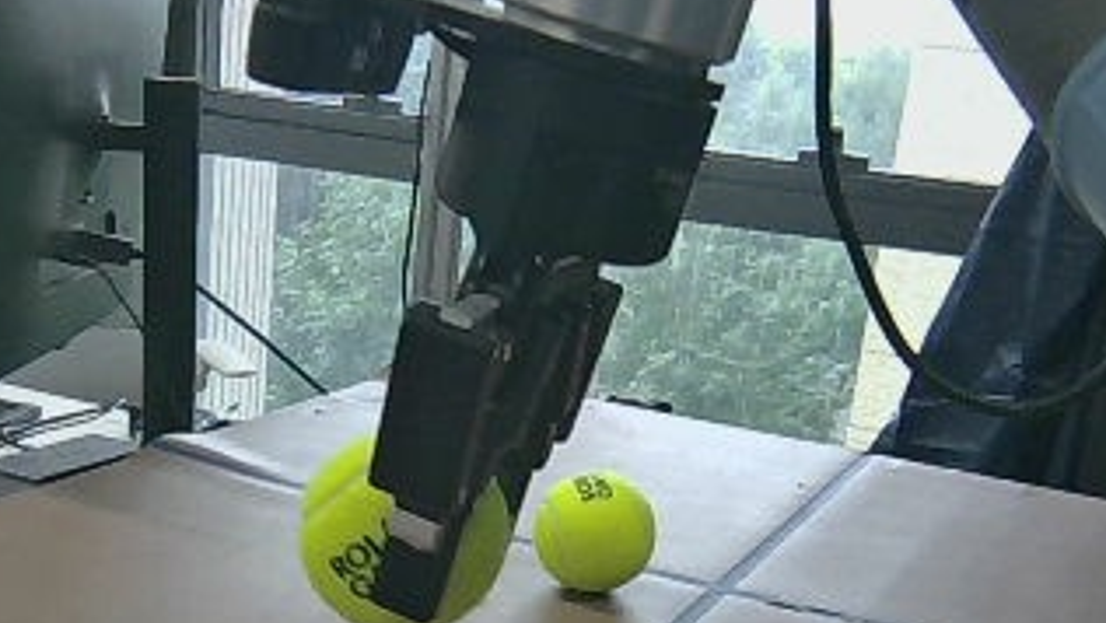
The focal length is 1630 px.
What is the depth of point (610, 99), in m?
0.413
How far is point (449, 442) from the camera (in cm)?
42.9
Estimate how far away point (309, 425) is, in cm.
119.5
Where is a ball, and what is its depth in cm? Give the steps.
Location: (600, 523)
Opposite edges: (595, 474), (595, 593)
Apparent size = 593 − 474 = 119 px
Real size ≈ 6.4 cm
Depth = focal length × real size ÷ apparent size = 1630 × 6.4 ÷ 119 = 87.7 cm
